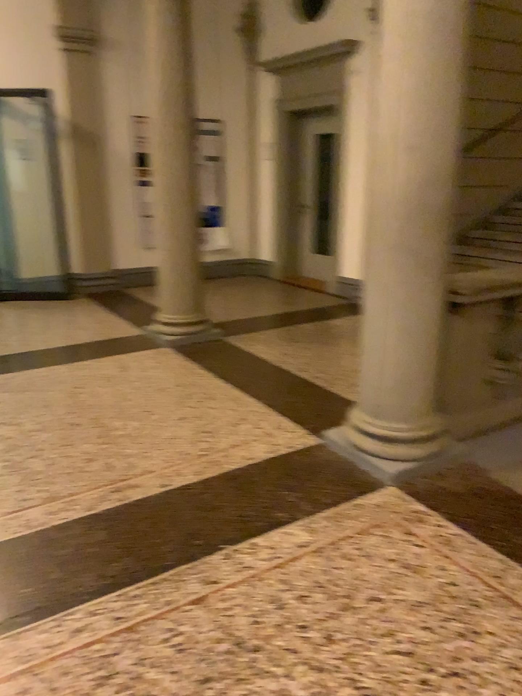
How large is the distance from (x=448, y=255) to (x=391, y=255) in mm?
254

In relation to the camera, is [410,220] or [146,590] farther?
[410,220]

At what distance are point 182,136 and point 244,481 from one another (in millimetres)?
3054

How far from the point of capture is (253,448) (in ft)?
10.3

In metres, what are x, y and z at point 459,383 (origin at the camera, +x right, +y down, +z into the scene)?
(0.98, 0.21, 2.83)

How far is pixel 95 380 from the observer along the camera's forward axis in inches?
164

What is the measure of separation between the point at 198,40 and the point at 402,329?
10.3ft

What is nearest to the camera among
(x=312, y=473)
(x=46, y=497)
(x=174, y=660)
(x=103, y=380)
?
(x=174, y=660)

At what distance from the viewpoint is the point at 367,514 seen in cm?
253

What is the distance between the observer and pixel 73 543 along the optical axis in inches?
92.4

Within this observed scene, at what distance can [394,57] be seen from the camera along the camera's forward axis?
2494mm

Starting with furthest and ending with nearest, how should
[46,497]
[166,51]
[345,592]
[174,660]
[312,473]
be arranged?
[166,51]
[312,473]
[46,497]
[345,592]
[174,660]

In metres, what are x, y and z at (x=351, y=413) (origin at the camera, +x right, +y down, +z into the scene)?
(0.52, 0.42, 3.31)

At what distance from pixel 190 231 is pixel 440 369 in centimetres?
277

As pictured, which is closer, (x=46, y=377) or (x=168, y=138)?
(x=46, y=377)

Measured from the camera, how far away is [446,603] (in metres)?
2.01

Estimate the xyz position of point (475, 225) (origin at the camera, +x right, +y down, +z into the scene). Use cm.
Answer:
(96, -51, 258)

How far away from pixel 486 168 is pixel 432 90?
1.34 ft

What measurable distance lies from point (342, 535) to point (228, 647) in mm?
724

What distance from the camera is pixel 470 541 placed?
235cm

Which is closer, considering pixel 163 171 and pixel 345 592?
pixel 345 592

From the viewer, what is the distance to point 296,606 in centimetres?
200

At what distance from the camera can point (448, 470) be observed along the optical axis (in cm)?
282
